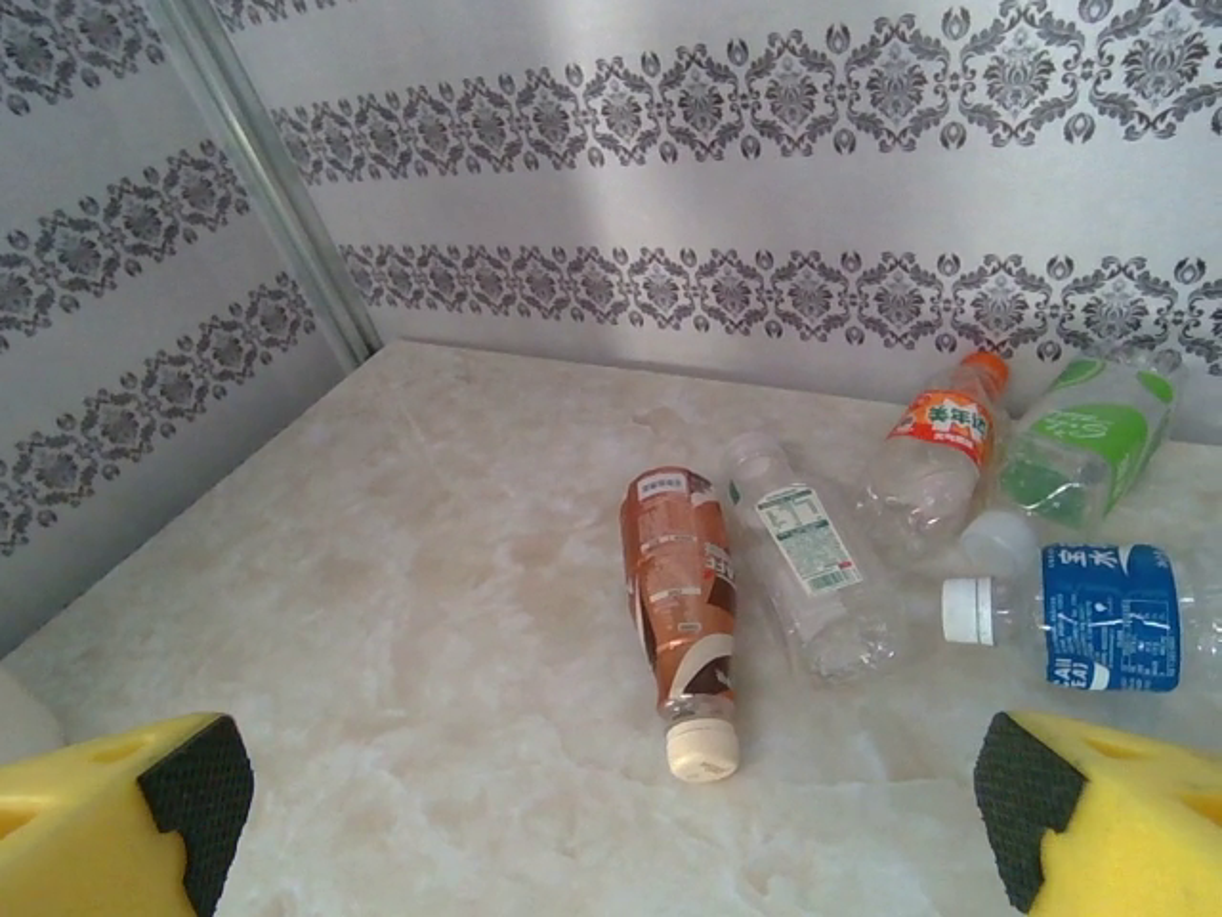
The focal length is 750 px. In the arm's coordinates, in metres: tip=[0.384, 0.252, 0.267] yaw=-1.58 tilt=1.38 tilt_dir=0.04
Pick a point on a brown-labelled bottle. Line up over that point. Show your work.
Brown-labelled bottle: pixel (678, 604)
Going straight down, the gripper lands: below the picture
Gap right in the picture ≈ -0.017 m
Gap up in the picture ≈ 0.202 m
Picture right, in the arm's axes = (cos(yaw), sin(yaw)) = (cos(-1.58), sin(-1.58)) = (-0.009, -1.000)
Picture up, in the arm's axes = (-sin(yaw), cos(yaw)) = (1.000, -0.009)
Move = gap right × picture right + gap up × picture up = -0.017 × (-0.009, -1.000) + 0.202 × (1.000, -0.009) = (0.202, 0.015) m
Goal = tip + move = (0.384, 0.252) + (0.202, 0.015) = (0.586, 0.267) m
Distance to move = √(0.202² + 0.015²) = 0.203 m
Already lined up (within 0.02 m)? 0.203 ≥ 0.02, so no
